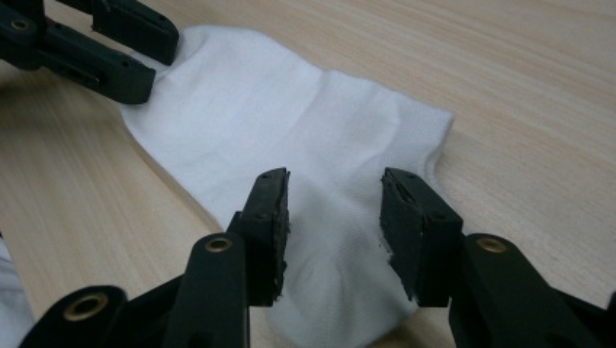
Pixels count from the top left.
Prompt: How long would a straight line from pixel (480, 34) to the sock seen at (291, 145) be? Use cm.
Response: roughly 10.4 cm

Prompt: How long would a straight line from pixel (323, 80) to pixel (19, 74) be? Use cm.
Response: roughly 21.9 cm

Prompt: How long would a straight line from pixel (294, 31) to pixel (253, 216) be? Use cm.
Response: roughly 13.5 cm

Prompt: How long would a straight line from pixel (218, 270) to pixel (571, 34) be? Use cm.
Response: roughly 16.8 cm

